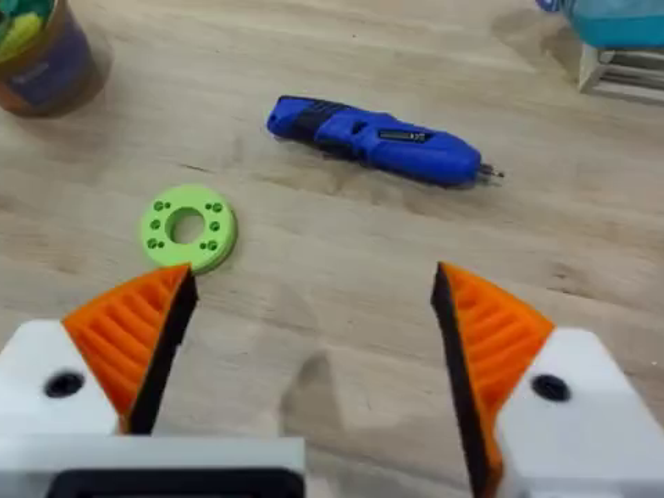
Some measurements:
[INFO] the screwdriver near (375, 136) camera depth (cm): 47.0
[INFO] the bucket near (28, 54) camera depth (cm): 44.7
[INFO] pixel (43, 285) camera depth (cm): 47.5
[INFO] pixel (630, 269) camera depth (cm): 47.3
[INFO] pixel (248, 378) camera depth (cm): 44.8
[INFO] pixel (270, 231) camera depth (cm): 48.9
